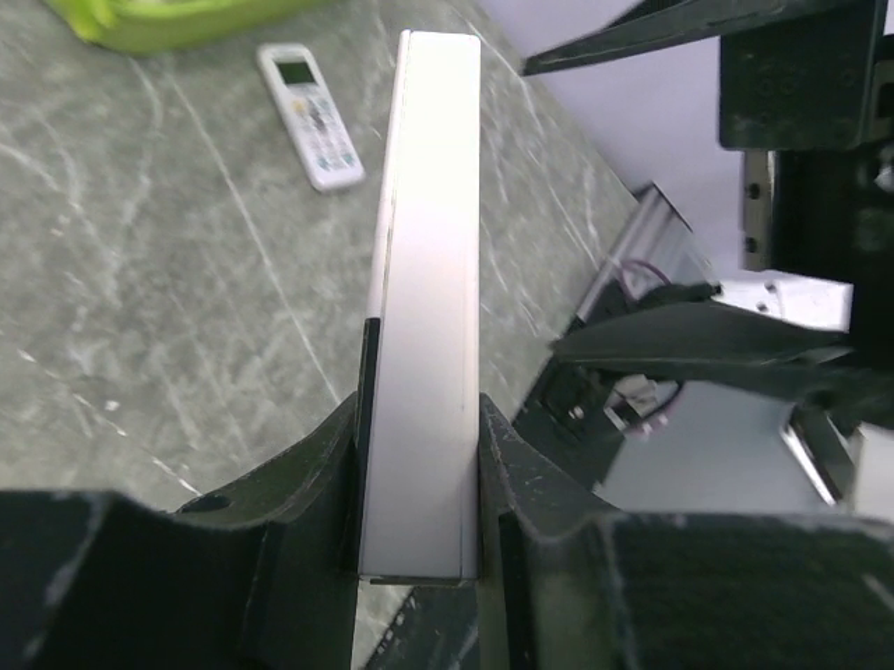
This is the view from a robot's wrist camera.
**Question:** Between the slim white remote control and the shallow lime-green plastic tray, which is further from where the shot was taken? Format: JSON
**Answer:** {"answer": "slim white remote control"}

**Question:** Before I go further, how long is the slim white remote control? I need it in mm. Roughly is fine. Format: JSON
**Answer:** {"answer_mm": 133}

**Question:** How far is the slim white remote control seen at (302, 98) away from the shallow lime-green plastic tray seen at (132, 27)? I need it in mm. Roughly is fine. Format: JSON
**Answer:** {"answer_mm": 133}

